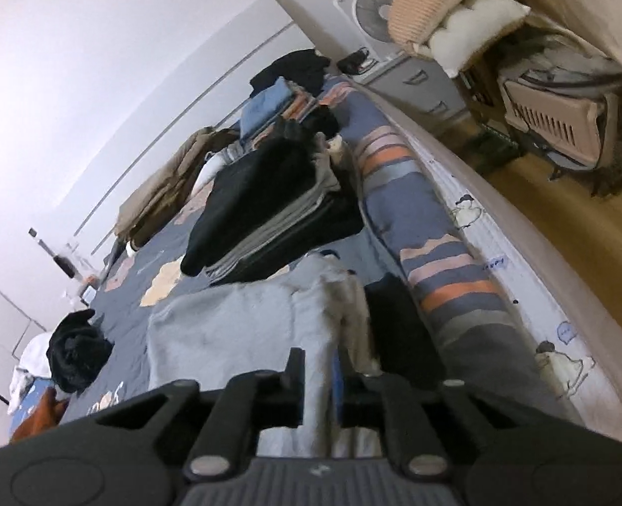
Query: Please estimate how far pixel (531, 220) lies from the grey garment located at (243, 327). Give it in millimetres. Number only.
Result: 901
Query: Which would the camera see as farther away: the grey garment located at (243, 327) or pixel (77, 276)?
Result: pixel (77, 276)
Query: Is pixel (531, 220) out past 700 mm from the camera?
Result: Yes.
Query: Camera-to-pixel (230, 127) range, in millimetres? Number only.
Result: 1593
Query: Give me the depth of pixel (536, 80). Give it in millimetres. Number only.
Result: 717
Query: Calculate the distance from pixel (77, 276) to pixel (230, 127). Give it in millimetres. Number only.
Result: 1530
